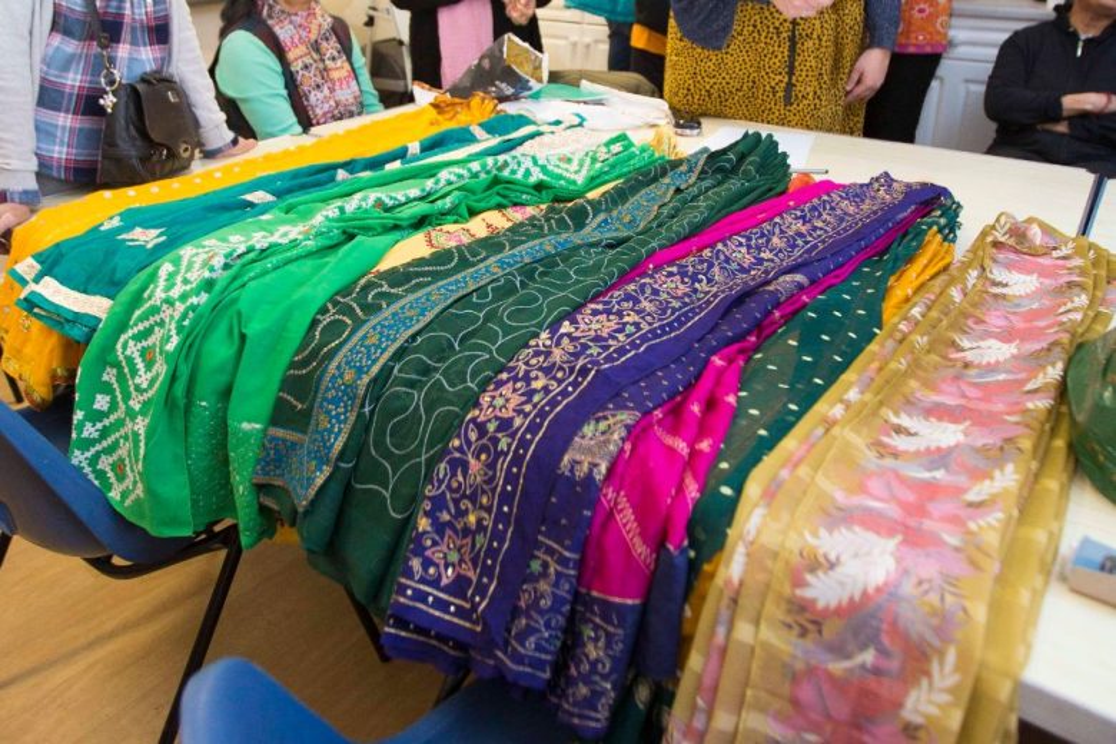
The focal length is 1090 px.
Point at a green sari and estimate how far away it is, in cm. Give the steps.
Pixel: (255, 321)
Endpoints: (79, 467), (624, 136)
Size in pixels = sqrt((624 - 79)^2 + (467 - 136)^2) = 638 px
True size: about 98.9 cm
Distance from the camera = focal length * true size / size in pixels = 1090 * 98.9 / 638 = 169.0 cm
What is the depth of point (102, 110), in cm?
236.9
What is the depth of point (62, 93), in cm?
230.4
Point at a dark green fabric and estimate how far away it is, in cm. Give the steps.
Pixel: (497, 336)
Endpoints: (304, 542), (754, 135)
Size in pixels = sqrt((754 - 304)^2 + (542 - 135)^2) = 607 px
True size: about 83.7 cm
Distance from the camera = focal length * true size / size in pixels = 1090 * 83.7 / 607 = 150.3 cm
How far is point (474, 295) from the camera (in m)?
1.610
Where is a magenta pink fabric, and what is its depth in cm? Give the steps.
Pixel: (681, 457)
Endpoints: (581, 588), (924, 208)
Size in pixels = sqrt((924 - 581)^2 + (588 - 208)^2) = 512 px
True size: about 60.1 cm
Distance from the camera = focal length * true size / size in pixels = 1090 * 60.1 / 512 = 127.9 cm
